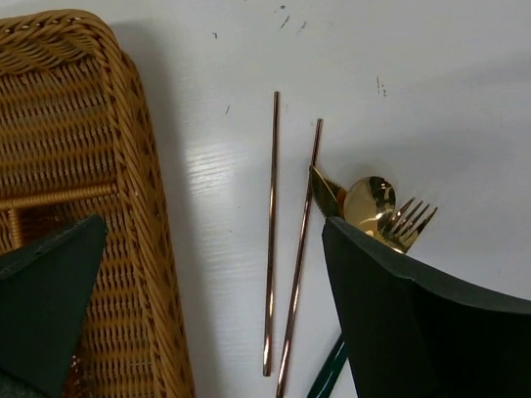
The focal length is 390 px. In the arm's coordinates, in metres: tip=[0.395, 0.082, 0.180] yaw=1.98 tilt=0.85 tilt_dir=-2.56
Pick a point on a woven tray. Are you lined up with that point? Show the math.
Woven tray: at (29, 133)
Where the gripper would land if it went straight down: (257, 192)
Gap right in the picture ≈ -0.194 m
Gap up in the picture ≈ 0.047 m
Picture right, in the arm's axes = (cos(yaw), sin(yaw)) = (cos(1.98), sin(1.98)) = (-0.398, 0.917)
Picture up, in the arm's axes = (-sin(yaw), cos(yaw)) = (-0.917, -0.398)
Move = gap right × picture right + gap up × picture up = -0.194 × (-0.398, 0.917) + 0.047 × (-0.917, -0.398) = (0.034, -0.197) m
Target = tip + move = (0.395, 0.082) + (0.034, -0.197) = (0.429, -0.115) m
Distance to move = √(0.034² + (-0.197)²) = 0.200 m
Lined up (within 0.02 m)? 0.200 ≥ 0.02, so no
